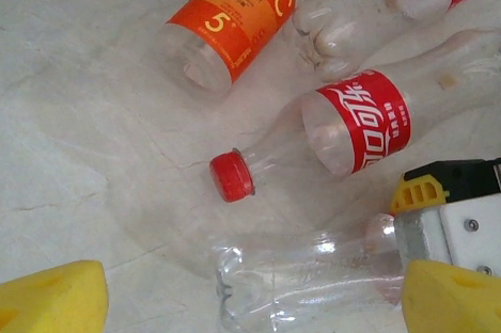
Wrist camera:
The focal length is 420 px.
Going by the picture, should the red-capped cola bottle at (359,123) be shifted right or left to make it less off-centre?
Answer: Left
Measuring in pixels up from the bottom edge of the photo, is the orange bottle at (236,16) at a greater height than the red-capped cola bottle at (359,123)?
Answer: Yes
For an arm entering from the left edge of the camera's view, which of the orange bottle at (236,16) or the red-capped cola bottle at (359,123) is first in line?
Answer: The orange bottle
